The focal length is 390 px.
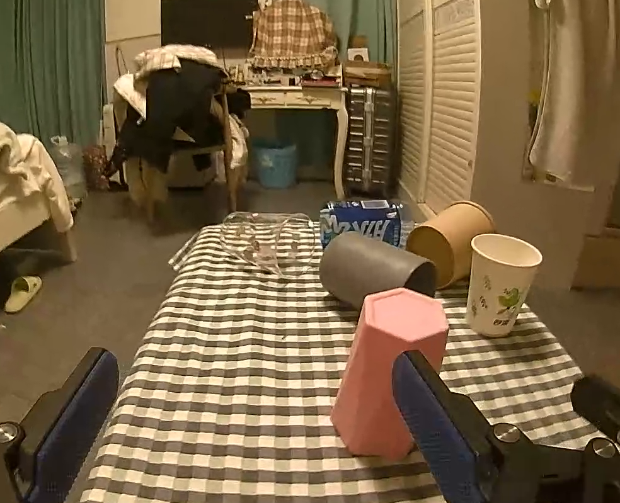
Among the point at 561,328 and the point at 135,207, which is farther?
the point at 135,207

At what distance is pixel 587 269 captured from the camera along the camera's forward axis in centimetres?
142.0

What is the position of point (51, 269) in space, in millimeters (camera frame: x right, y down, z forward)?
(-1136, 82, 1447)

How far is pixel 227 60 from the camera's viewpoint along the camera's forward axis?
2.52 metres

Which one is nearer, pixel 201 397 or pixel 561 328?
pixel 201 397

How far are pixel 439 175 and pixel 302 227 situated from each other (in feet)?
4.82

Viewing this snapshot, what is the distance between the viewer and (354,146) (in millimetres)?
2380

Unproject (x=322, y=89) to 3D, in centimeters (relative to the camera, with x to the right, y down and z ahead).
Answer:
(10.0, -99.3, 224.2)

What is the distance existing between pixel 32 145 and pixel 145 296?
0.77 m

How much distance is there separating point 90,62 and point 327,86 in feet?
6.66

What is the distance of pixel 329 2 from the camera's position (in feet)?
7.68

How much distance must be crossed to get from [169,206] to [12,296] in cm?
119.1

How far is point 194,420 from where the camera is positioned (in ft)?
0.79

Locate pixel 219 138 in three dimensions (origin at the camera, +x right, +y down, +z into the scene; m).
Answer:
(-0.453, -0.578, 1.888)

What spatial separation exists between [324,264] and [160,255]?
1.43m

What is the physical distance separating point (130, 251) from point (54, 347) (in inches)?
29.09

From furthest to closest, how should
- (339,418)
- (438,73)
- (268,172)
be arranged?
(268,172) > (438,73) > (339,418)

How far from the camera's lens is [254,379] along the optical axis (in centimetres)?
28.5

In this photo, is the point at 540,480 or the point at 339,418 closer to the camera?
the point at 540,480

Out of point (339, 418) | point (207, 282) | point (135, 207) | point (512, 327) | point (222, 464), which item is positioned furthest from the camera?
point (135, 207)

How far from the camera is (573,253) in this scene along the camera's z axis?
1385 millimetres

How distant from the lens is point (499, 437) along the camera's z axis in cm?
7.6

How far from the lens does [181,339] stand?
323mm
